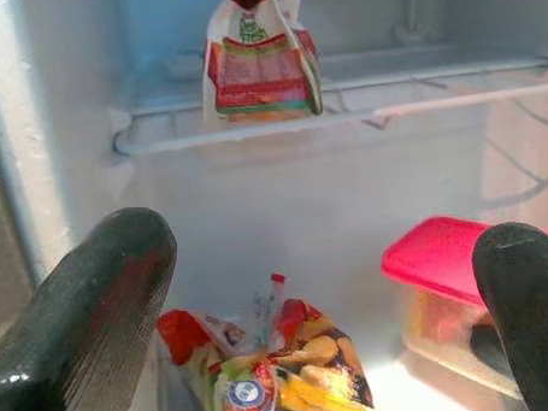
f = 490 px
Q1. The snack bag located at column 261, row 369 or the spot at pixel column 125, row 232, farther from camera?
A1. the snack bag located at column 261, row 369

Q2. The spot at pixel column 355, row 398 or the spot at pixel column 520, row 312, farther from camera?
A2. the spot at pixel column 355, row 398

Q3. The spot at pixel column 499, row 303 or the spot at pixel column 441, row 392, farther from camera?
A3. the spot at pixel column 441, row 392

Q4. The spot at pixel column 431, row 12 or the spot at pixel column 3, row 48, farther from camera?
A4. the spot at pixel column 431, row 12

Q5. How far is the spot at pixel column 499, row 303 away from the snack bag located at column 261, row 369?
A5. 212 mm

